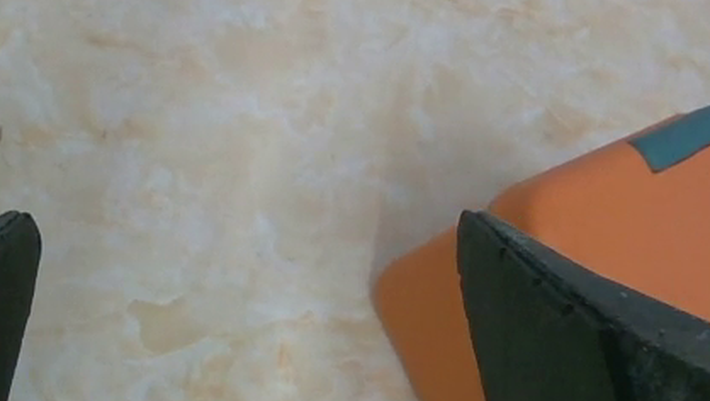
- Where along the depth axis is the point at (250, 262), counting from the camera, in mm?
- The depth is 406 mm.
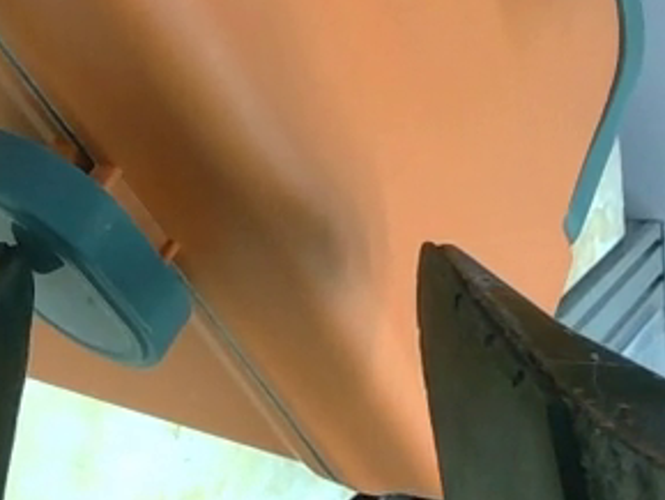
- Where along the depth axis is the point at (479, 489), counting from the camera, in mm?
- The depth is 117 mm.
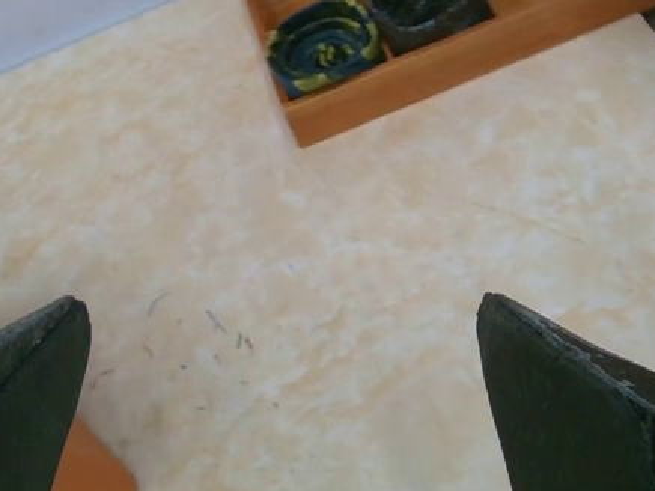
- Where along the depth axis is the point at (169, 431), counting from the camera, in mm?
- The depth is 438 mm.
